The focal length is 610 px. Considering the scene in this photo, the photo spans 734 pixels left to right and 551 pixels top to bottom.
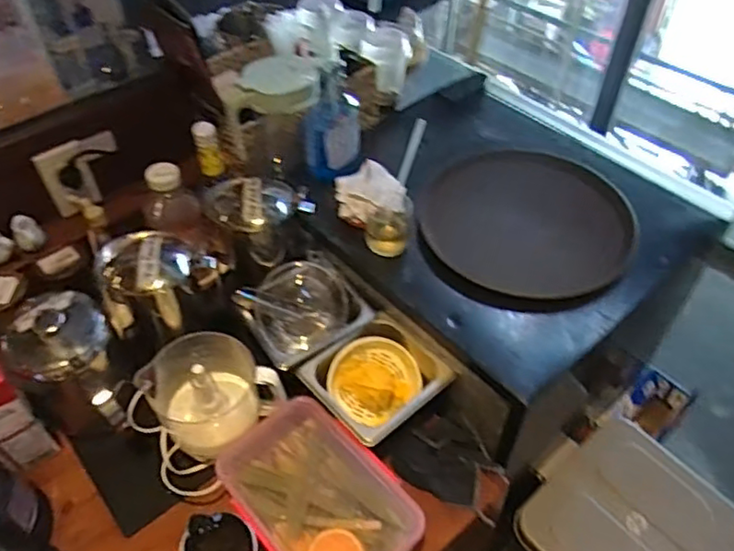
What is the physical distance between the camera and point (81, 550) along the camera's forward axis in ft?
2.689

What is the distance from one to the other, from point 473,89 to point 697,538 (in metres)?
0.921

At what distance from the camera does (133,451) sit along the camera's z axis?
87.4 cm

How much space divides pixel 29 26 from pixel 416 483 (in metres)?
0.841

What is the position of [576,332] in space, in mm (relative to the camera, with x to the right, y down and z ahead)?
(294, 80, 863)

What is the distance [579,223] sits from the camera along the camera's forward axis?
40.13 inches

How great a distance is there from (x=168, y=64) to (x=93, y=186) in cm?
23.8

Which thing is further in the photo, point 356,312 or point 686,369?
point 686,369

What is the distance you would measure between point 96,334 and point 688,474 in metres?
1.040

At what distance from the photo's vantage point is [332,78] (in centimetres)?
98.9

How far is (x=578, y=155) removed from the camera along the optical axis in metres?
1.119

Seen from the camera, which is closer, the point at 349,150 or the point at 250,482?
the point at 250,482

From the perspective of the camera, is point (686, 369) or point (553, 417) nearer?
point (553, 417)

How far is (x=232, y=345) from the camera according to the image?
2.760 ft

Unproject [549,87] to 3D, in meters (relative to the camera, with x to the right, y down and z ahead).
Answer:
(0.675, -0.694, 2.271)

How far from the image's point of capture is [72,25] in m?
0.890

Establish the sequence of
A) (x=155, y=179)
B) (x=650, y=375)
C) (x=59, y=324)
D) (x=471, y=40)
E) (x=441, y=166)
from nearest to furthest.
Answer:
(x=59, y=324)
(x=155, y=179)
(x=441, y=166)
(x=650, y=375)
(x=471, y=40)

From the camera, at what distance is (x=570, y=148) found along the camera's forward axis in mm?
1141

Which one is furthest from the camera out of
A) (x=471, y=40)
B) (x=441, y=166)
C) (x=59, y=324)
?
(x=471, y=40)

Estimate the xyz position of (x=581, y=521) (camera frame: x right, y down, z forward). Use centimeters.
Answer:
(37.8, 43.4, 108.0)

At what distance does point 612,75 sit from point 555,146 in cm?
107.2

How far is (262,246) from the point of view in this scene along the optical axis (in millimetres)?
970

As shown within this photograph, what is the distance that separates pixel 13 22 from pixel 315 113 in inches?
17.32
